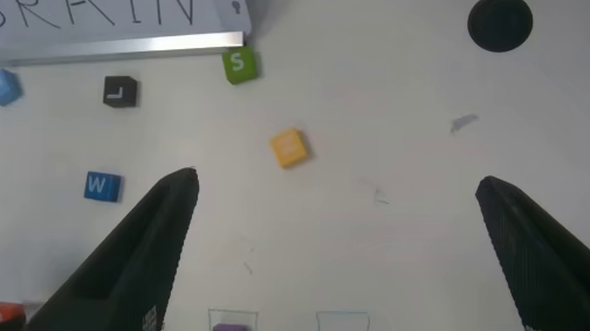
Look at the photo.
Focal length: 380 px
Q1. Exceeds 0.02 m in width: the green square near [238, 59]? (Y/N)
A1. Y.

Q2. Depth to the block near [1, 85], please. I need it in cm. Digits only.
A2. 42.3

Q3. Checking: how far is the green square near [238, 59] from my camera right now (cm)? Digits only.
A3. 38.1

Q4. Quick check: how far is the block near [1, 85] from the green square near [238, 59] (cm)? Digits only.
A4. 27.8

